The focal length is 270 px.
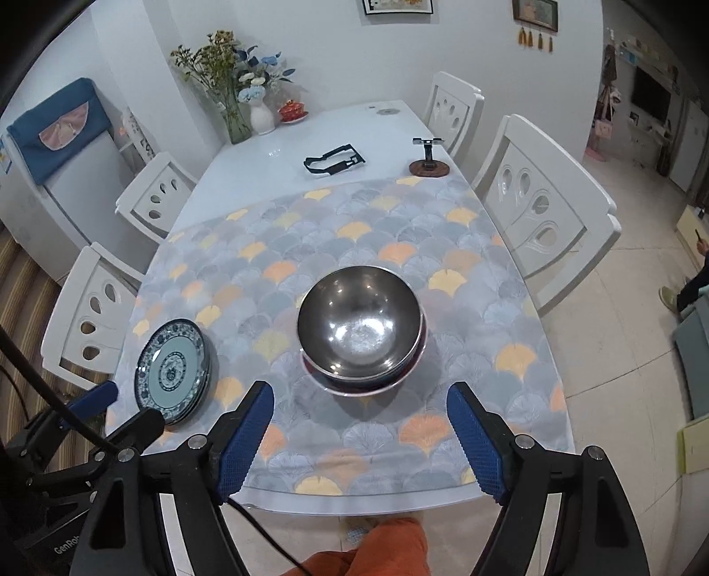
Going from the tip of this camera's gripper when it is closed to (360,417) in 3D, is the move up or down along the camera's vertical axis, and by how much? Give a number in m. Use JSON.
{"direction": "down", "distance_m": 0.082}

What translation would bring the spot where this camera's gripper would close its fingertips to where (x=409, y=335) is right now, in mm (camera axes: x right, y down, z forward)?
(46, -17, 112)

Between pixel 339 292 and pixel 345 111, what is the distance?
3.138 ft

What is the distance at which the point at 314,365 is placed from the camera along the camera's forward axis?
0.231 metres

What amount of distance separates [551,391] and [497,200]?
414 mm

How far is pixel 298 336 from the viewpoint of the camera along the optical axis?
246 millimetres

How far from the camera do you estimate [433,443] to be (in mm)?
269

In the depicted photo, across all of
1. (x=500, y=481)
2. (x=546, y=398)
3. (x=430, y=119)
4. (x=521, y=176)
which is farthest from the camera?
(x=430, y=119)

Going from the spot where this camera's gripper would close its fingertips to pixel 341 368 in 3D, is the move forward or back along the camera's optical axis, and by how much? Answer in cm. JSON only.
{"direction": "forward", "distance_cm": 11.8}

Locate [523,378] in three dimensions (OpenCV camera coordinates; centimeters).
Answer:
(20.2, 7.8, 28.0)

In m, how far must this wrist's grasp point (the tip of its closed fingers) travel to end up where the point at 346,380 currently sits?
0.098

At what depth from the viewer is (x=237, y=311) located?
1.332ft

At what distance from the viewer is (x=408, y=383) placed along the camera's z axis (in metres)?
0.306

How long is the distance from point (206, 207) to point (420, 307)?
0.670 meters

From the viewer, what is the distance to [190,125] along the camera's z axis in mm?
692

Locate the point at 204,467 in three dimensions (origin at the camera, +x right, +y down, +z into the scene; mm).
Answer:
(-46, 47, 64)

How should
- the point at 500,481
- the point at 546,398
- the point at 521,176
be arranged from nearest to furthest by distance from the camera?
1. the point at 500,481
2. the point at 546,398
3. the point at 521,176

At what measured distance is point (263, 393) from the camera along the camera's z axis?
4.06 inches

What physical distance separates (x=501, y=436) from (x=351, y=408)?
246 mm

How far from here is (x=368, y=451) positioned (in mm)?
277

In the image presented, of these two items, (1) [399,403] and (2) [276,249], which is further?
(2) [276,249]

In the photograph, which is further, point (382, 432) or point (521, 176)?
point (521, 176)

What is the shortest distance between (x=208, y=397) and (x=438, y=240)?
1.389 ft

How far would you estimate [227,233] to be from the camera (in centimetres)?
51.9

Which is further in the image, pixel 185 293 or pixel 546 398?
pixel 185 293

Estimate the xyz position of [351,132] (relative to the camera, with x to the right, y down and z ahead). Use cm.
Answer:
(-1.5, -56.6, 71.7)

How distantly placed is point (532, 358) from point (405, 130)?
2.408 feet
